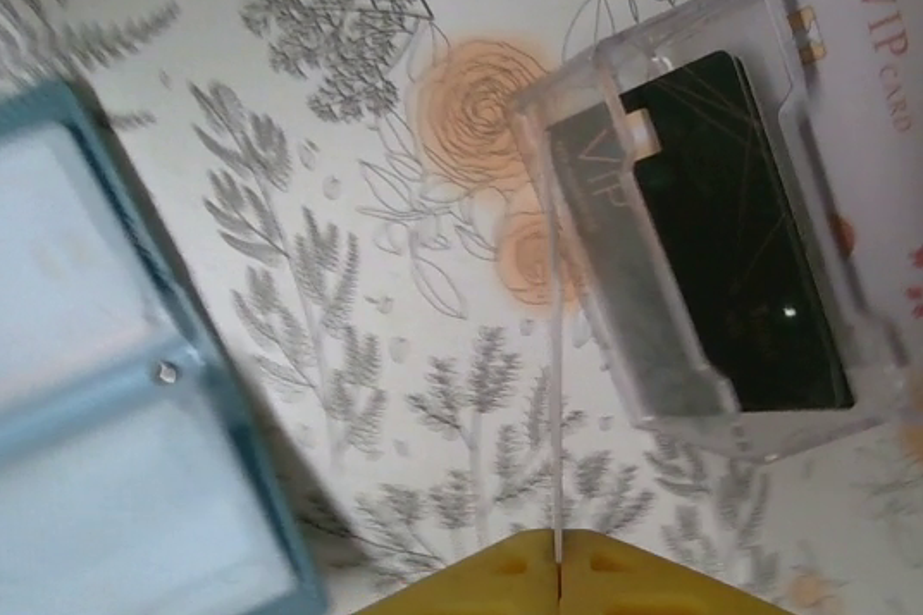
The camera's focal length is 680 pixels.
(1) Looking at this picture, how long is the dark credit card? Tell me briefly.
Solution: 8.5 cm end to end.
